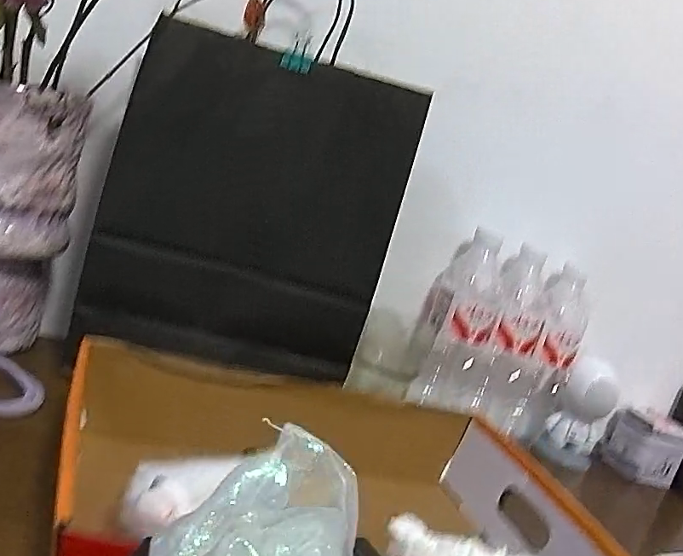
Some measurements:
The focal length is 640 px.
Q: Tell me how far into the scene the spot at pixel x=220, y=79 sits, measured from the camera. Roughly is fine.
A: 0.52 metres
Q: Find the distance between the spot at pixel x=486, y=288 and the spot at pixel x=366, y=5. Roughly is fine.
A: 0.33 metres
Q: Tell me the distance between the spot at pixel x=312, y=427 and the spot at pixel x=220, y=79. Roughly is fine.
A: 0.30 metres
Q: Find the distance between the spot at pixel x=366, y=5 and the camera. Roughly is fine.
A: 0.63 metres
